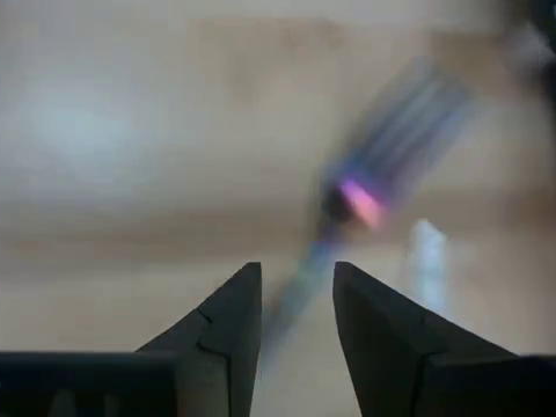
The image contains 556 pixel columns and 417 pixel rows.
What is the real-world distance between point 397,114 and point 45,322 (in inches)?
5.52

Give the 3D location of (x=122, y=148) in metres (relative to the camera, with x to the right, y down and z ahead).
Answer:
(-0.049, -0.019, 0.117)

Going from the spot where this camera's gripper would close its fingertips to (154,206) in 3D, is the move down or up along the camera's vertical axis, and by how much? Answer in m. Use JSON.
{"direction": "up", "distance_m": 0.020}

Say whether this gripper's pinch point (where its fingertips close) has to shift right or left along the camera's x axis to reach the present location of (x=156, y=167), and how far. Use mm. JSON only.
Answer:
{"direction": "left", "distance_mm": 45}

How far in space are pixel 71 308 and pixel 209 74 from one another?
86 millimetres

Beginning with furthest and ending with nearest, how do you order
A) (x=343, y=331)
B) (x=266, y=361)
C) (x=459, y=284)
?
(x=459, y=284) > (x=266, y=361) > (x=343, y=331)

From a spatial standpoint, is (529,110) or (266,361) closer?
(266,361)

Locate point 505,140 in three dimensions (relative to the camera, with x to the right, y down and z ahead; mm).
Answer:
(96, -29, 163)

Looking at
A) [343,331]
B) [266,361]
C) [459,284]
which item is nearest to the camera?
[343,331]

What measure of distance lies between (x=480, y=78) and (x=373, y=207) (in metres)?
0.078

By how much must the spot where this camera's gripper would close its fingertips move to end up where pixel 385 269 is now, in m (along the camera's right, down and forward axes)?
(0.033, 0.003, 0.030)

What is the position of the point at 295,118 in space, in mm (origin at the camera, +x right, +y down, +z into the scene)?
(6, -32, 136)

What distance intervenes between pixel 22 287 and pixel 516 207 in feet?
0.601

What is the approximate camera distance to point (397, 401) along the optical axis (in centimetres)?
6.8

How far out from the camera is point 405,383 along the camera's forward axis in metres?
0.065

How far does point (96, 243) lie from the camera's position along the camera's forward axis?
0.111 metres

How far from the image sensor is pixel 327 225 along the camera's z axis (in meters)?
0.133

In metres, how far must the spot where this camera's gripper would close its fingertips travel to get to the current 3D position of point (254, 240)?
0.023

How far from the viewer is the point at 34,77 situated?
112 millimetres

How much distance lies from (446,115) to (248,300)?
122mm

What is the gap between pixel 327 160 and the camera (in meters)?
0.137

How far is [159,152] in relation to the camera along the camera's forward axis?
12.0cm

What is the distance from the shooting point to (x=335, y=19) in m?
0.146

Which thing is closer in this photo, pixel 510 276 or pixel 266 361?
pixel 266 361

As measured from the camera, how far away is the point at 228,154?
12.6 centimetres

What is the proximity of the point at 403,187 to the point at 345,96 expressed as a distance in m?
0.041
